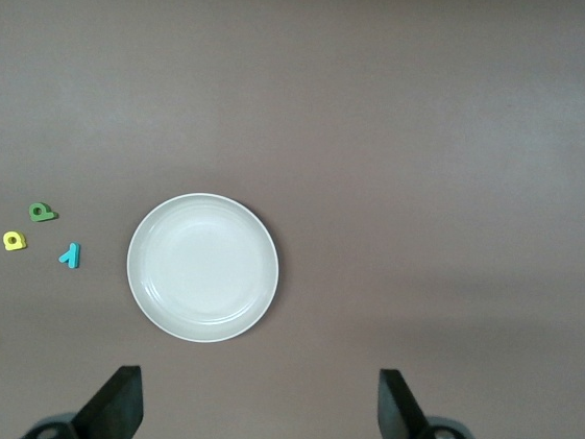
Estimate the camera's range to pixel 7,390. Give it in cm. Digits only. 57.5
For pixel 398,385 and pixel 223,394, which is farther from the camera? pixel 223,394
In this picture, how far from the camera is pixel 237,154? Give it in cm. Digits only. 53.3
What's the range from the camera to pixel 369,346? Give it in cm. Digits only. 55.1
